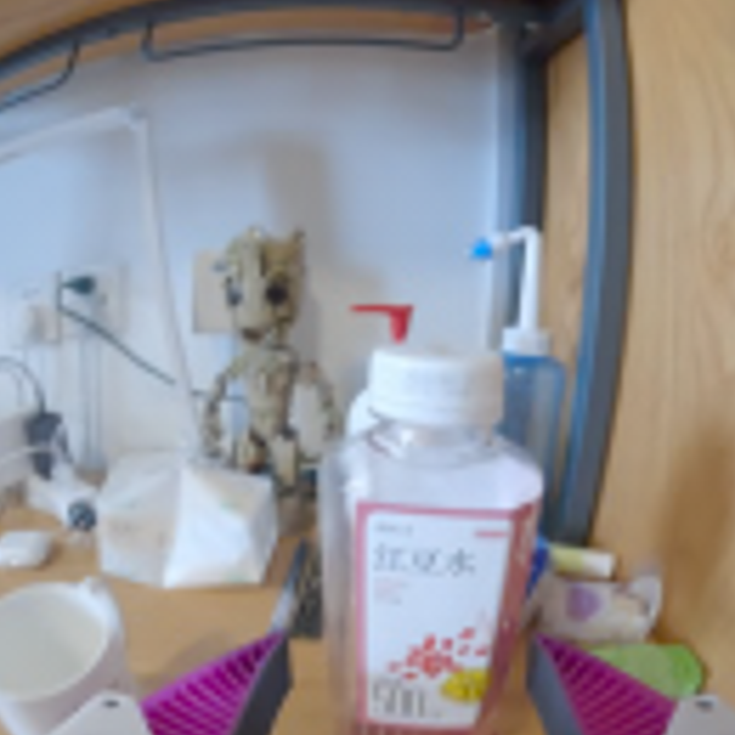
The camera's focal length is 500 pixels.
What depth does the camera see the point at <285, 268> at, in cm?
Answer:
Approximately 35.9 cm
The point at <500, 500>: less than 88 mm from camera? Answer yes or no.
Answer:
No
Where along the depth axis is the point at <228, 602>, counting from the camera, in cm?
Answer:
Approximately 30.2 cm
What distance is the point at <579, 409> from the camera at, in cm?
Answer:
Approximately 34.2 cm
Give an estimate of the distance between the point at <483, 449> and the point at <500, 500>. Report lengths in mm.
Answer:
Approximately 17 mm
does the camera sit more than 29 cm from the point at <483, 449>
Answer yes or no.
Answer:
No
